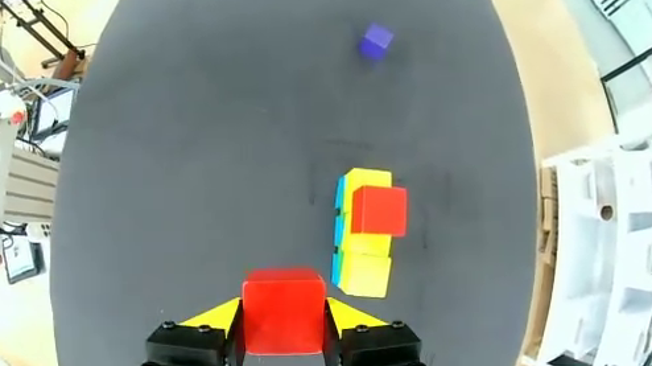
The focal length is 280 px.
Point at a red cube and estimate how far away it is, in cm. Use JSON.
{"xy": [380, 209], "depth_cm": 16.6}
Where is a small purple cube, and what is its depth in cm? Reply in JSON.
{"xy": [378, 37], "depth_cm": 27.8}
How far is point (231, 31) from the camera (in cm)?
30.3
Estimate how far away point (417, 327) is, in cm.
27.4
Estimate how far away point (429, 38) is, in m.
0.317
